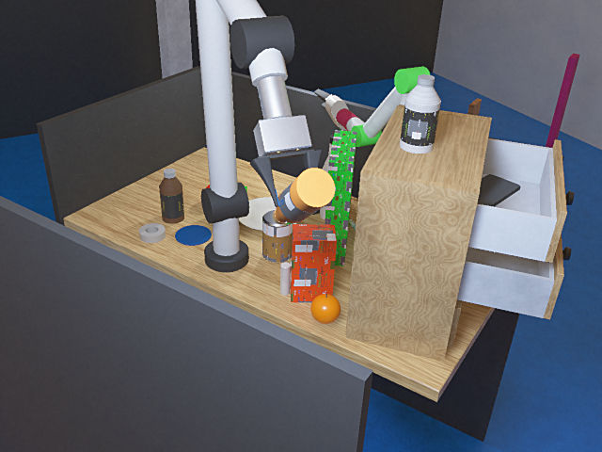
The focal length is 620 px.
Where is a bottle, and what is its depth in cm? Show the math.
Pixel: (420, 117)
Opposite edges: (415, 153), (427, 75)
Span in pixels = sqrt((427 - 415)^2 + (153 - 75)^2) = 79 px
Physical span ≈ 14.2 cm
Distance from the camera = focal length * physical span / span in pixels = 620 * 14.2 / 79 = 111.4 cm
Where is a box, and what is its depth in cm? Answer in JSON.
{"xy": [342, 188], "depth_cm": 138.6}
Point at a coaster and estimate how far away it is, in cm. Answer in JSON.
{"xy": [193, 234], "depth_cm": 158.4}
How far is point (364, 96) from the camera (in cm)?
484.3
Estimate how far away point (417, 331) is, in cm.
121.5
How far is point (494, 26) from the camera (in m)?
4.70
